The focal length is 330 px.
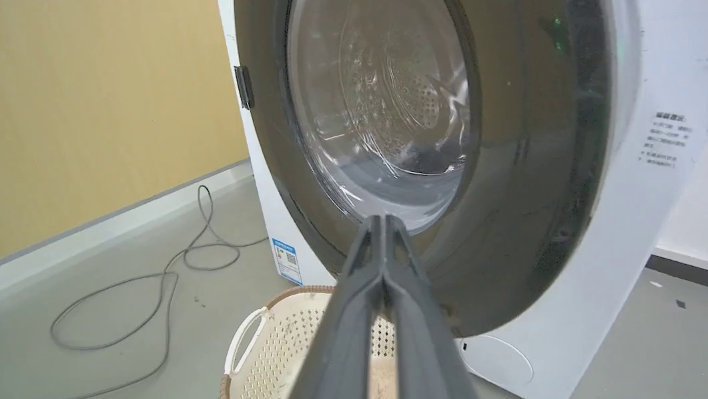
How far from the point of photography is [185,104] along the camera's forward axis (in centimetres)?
106.1

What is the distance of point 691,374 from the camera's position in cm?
51.9

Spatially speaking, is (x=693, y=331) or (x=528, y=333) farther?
(x=693, y=331)

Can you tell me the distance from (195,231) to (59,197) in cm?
34.1

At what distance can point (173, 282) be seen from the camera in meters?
0.838

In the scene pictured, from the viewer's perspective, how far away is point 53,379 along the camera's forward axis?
615mm

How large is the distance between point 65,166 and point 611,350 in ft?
4.390

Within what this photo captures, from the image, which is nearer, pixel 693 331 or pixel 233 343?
pixel 233 343

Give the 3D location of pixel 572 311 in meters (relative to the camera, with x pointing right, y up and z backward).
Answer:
(0.273, -0.139, -0.380)

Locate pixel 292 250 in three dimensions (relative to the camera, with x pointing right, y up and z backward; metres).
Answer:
(-0.128, -0.108, -0.700)

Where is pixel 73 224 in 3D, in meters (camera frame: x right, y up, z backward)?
(-0.768, -0.070, -0.922)

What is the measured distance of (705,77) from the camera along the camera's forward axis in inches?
8.84

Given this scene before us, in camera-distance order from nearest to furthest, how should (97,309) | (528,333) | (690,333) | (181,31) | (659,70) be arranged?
(659,70) < (528,333) < (690,333) < (97,309) < (181,31)

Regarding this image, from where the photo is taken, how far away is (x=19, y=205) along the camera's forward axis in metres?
0.819

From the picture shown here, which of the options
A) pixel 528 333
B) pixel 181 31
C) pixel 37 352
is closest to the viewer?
pixel 528 333

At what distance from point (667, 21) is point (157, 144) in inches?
45.83

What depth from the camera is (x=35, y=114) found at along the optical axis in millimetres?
796

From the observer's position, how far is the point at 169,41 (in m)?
0.974

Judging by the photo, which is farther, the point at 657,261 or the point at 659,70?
the point at 657,261

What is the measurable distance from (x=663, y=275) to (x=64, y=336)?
54.75 inches

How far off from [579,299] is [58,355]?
37.07 inches

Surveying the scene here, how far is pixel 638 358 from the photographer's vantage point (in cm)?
56.0

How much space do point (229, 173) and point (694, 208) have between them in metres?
1.377
